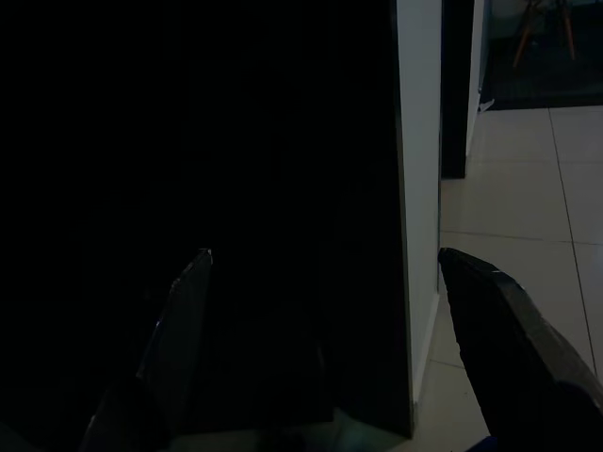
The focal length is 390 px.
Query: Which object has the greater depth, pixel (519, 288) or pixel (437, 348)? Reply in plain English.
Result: Pixel (437, 348).
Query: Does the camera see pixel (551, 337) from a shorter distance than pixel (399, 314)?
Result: yes
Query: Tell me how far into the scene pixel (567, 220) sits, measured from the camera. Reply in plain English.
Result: 1.183 m or so.
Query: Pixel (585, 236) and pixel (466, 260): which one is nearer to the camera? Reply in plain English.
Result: The closer one is pixel (466, 260).
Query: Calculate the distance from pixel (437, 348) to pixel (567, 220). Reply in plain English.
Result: It comes to 0.637 m.
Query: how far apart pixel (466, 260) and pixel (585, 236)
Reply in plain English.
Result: 1.280 m or so.
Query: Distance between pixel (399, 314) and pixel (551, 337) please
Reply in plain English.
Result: Around 0.518 m.
